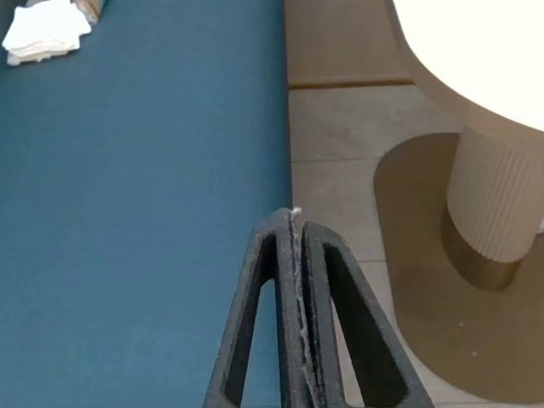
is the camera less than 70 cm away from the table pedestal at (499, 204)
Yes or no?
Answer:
No.
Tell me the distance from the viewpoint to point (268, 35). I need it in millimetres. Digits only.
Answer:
1042
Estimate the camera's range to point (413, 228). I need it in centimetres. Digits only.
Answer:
133.1
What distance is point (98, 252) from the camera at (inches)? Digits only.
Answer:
27.6
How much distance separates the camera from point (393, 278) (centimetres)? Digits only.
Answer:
123.4
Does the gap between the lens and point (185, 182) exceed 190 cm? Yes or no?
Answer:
No.
